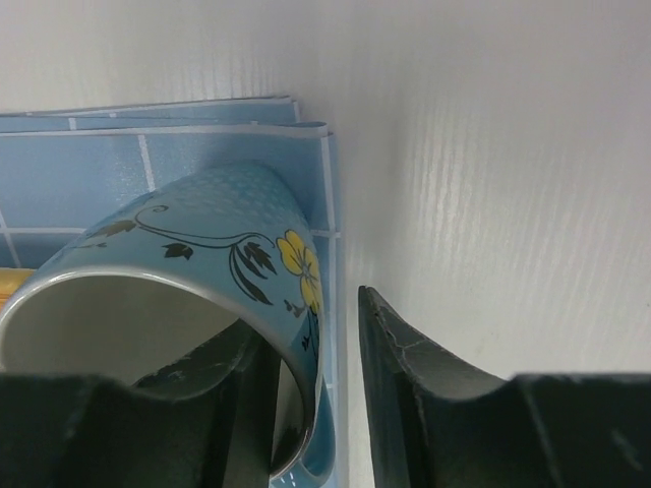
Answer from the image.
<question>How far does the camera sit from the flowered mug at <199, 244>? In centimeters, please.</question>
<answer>11</answer>
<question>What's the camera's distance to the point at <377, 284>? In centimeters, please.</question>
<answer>21</answer>
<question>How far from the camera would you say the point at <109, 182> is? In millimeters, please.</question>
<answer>200</answer>
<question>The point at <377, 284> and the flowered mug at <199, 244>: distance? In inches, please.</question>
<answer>5</answer>
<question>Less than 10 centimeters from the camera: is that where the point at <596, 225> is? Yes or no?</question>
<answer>No</answer>
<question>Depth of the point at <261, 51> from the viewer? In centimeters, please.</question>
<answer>17</answer>
